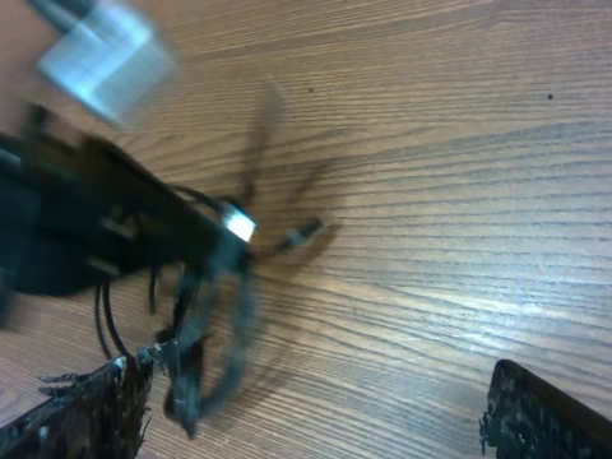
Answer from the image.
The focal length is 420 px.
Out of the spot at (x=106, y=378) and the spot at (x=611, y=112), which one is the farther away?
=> The spot at (x=611, y=112).
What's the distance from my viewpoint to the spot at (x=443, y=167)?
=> 287 mm.
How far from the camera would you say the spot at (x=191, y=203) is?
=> 387 mm.
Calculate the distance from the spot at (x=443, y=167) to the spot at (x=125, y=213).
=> 206 mm.
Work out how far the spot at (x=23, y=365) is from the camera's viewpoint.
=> 439 mm.
